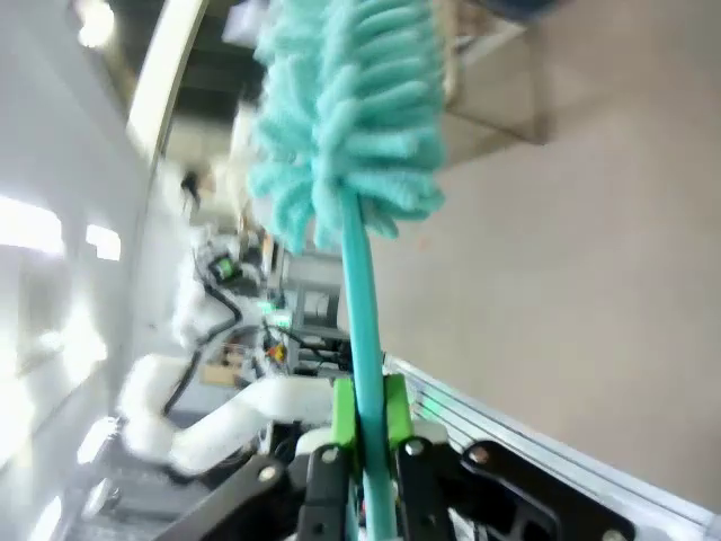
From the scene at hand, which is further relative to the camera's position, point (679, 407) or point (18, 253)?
point (18, 253)

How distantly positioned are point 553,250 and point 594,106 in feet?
0.635

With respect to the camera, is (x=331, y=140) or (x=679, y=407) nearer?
(x=331, y=140)

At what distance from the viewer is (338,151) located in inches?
5.49

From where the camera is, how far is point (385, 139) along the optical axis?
0.446 feet

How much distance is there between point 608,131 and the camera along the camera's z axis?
390mm

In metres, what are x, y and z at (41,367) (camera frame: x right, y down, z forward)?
(-2.643, 0.716, 2.716)

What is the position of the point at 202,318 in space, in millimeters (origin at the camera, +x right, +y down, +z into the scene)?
(-406, 94, 1052)

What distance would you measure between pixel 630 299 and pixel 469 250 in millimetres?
373

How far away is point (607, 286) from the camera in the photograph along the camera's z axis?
0.392 meters

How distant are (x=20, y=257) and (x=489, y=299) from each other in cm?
317.7

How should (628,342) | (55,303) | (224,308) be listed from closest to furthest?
1. (628,342)
2. (224,308)
3. (55,303)

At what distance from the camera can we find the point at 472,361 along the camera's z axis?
668mm

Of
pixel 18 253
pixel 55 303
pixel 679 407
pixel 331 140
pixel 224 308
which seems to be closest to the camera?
pixel 331 140

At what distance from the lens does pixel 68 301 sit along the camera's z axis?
3.317 metres

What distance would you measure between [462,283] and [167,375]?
2.413ft

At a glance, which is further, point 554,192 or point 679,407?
point 554,192

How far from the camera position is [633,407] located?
32.9 cm

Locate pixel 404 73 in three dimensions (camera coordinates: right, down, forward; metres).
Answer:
(0.020, -0.079, 0.141)

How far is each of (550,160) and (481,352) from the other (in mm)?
320

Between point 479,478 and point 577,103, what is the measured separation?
0.509 metres

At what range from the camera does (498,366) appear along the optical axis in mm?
589

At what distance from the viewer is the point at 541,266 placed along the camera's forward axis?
0.511m
